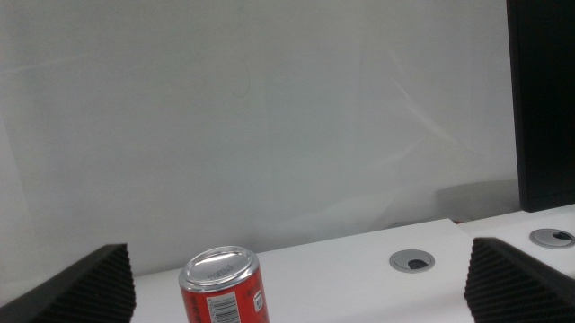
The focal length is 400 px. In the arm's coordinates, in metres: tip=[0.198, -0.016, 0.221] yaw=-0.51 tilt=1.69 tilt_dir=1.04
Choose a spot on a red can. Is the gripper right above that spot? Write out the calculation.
Red can: at (225, 287)
Where the gripper would land: below the image
Gap right in the image: about -0.056 m
Gap up in the image: about 0.130 m
Image right, in the arm's axes = (cos(yaw), sin(yaw)) = (cos(-0.51), sin(-0.51)) = (0.873, -0.488)
Image up, in the arm's axes = (-sin(yaw), cos(yaw)) = (0.488, 0.873)
Move = gap right * image right + gap up * image up = -0.056 * (0.873, -0.488) + 0.130 * (0.488, 0.873) = (0.015, 0.141) m
Target = tip + move = (0.198, -0.016) + (0.015, 0.141) = (0.213, 0.125) m
Distance to move = sqrt(0.015^2 + 0.141^2) = 0.142 m
Lined up (within 0.02 m)? 0.142 >= 0.02, so no
